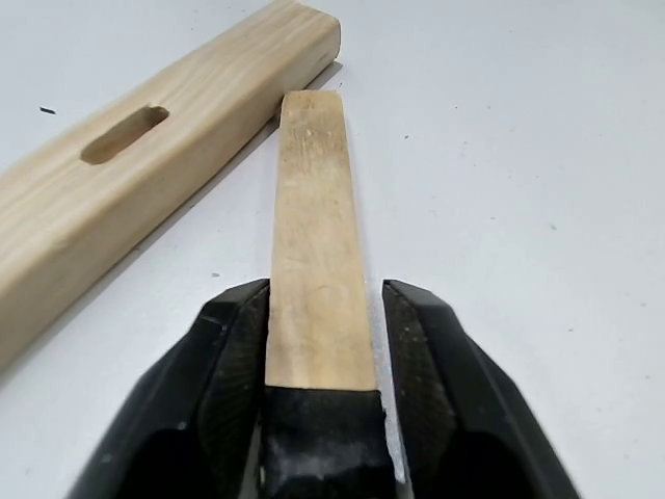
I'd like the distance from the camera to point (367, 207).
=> 5.0 inches
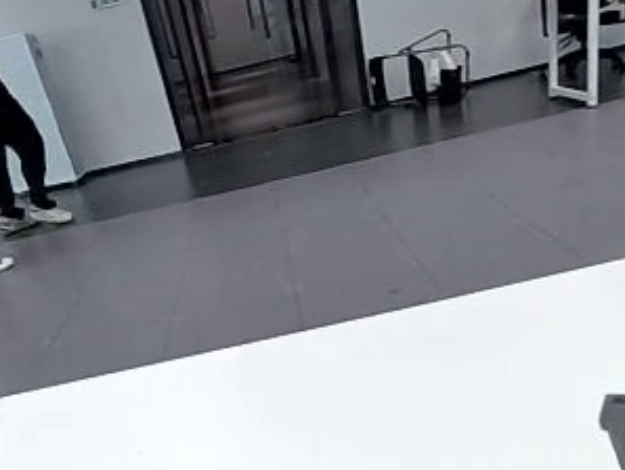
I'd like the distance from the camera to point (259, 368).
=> 16.1 inches
